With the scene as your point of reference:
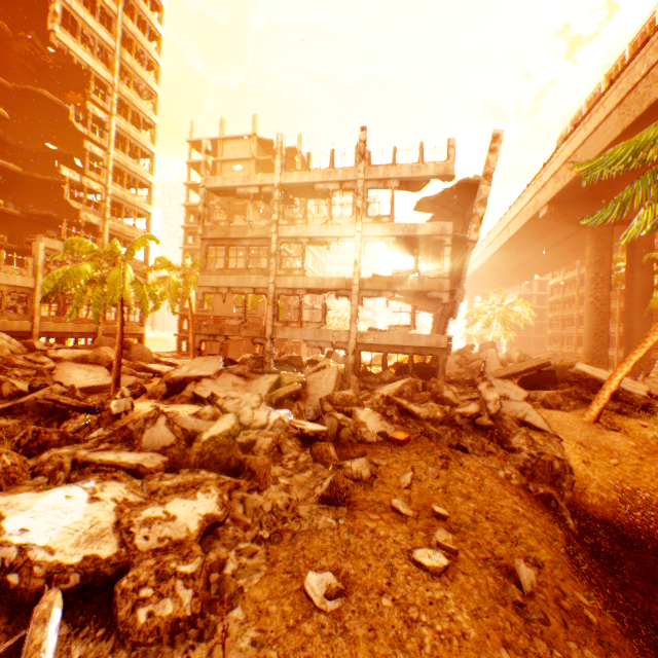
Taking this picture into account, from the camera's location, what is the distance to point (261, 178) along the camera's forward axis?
19.9 meters

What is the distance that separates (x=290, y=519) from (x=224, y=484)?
1337 millimetres

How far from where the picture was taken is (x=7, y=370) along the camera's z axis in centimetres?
1583

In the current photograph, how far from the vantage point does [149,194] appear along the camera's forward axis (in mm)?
32656

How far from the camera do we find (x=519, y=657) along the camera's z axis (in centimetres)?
381

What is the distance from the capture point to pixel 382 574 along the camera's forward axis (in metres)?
4.57

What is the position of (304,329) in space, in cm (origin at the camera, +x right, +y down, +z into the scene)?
(-140, 3, 1908)

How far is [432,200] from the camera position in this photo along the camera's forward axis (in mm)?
21016

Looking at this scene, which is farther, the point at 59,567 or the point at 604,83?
the point at 604,83

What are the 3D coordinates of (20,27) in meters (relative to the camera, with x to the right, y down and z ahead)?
(-24.91, -24.33, 26.53)

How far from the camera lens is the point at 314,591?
4266 mm

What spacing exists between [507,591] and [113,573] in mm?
5379

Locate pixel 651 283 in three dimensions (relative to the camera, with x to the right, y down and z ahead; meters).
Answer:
(25.72, -3.65, 26.25)

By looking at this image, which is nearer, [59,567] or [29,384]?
[59,567]

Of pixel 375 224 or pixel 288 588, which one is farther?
pixel 375 224

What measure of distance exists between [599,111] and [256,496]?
89.9 ft

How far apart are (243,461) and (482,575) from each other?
4631 mm

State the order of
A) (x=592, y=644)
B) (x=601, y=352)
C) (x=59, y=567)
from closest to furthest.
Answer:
1. (x=59, y=567)
2. (x=592, y=644)
3. (x=601, y=352)

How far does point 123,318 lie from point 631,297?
3630 centimetres

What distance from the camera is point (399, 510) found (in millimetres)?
6082

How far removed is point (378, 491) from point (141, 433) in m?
5.19

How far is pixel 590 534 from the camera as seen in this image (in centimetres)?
838

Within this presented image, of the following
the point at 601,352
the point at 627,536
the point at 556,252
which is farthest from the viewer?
the point at 556,252
